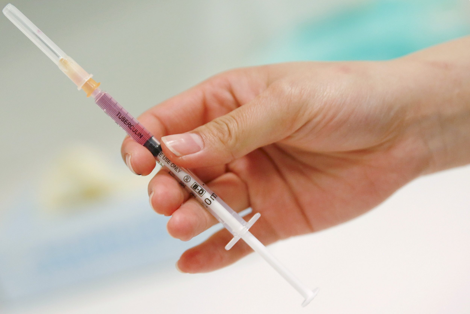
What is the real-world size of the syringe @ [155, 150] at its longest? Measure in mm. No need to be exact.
170
